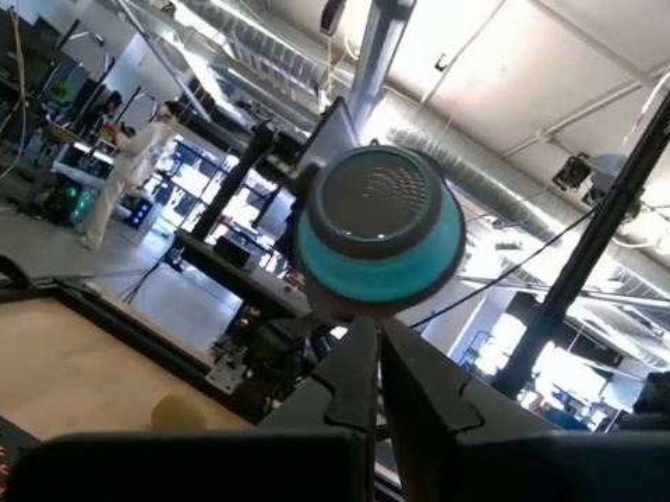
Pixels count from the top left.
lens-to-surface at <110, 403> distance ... 0.54m
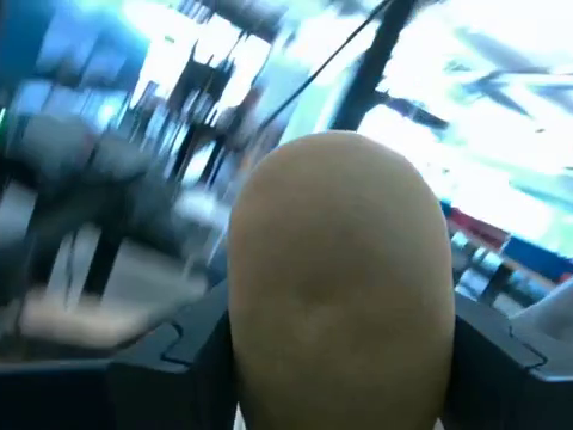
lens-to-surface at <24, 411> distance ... 0.04m
